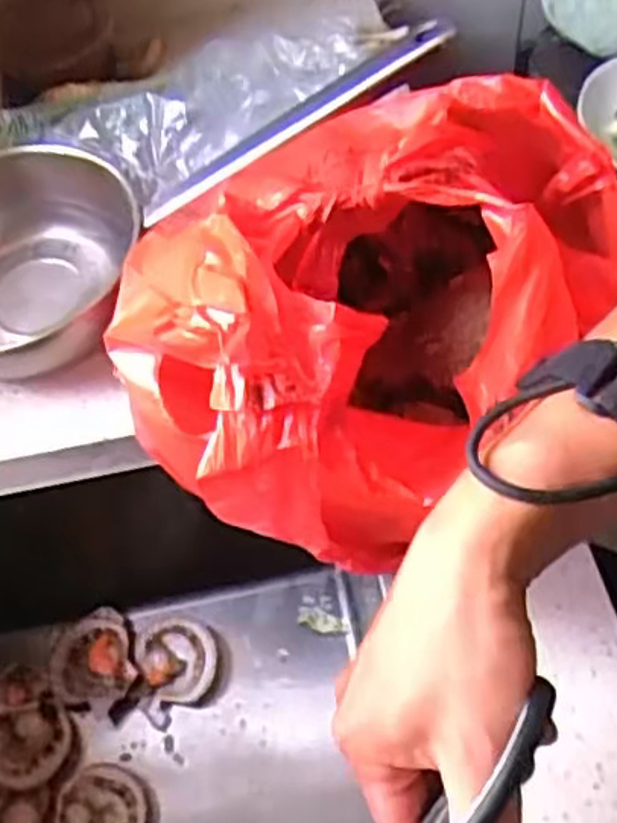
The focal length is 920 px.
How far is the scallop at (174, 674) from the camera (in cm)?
74.3
